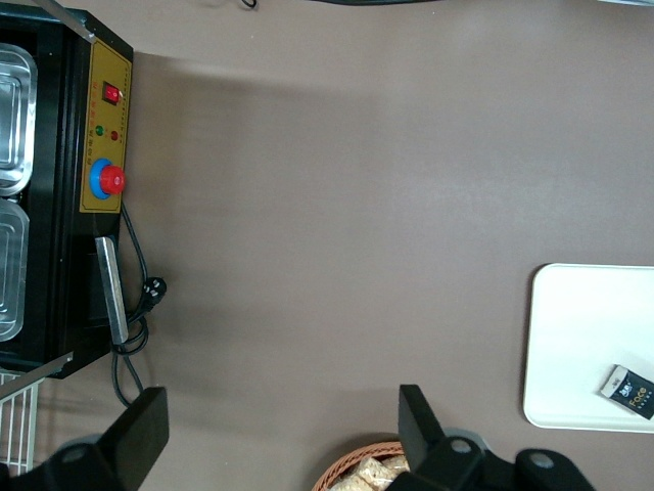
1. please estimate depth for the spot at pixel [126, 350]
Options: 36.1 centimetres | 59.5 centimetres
59.5 centimetres
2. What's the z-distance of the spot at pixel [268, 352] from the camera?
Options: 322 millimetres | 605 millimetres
605 millimetres
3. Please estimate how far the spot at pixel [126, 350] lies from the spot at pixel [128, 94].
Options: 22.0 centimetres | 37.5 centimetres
37.5 centimetres
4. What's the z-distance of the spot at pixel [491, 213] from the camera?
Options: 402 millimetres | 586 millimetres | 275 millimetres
586 millimetres
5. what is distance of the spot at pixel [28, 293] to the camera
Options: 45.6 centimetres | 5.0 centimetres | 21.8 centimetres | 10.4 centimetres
45.6 centimetres
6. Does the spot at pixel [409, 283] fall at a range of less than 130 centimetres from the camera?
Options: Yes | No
Yes
